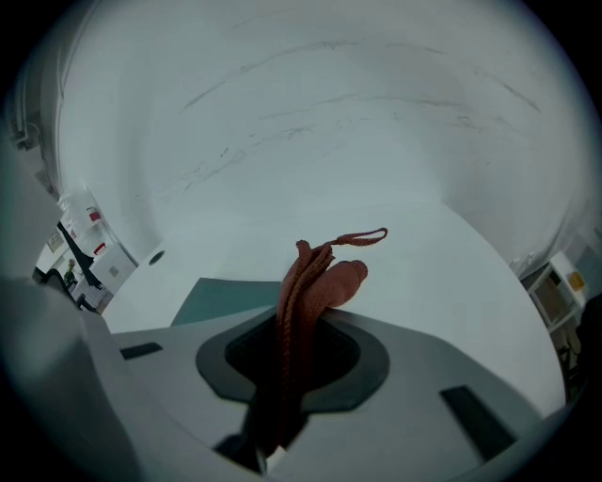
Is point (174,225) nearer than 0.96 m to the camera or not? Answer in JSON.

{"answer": true}

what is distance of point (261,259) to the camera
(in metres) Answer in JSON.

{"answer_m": 0.220}

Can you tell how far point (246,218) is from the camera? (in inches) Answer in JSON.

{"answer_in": 13.1}

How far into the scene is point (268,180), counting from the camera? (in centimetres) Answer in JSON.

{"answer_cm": 27.3}

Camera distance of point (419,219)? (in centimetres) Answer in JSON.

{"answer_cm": 20.5}

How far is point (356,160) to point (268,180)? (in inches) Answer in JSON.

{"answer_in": 6.8}

